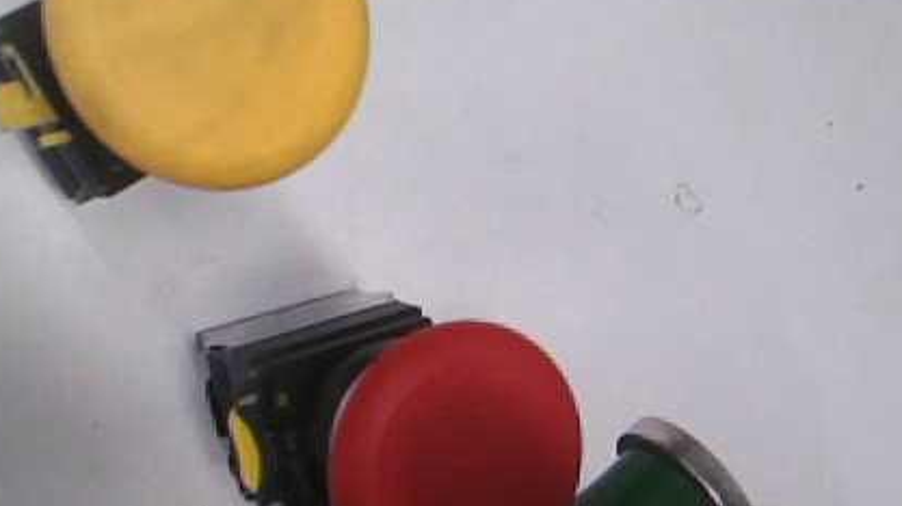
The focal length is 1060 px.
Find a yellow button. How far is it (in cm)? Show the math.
Position in the image: (204, 1)
Endpoints: (46, 27), (368, 27)
Span in the image = 368 − 46 = 322 px
True span ≈ 3.8 cm
Distance from the camera = focal length × true span / span in the image = 1060 × 3.8 / 322 = 12.5 cm
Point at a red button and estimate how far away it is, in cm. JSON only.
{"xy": [455, 465], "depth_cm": 14.4}
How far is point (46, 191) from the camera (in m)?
0.187
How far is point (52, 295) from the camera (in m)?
0.190
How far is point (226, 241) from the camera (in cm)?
20.3
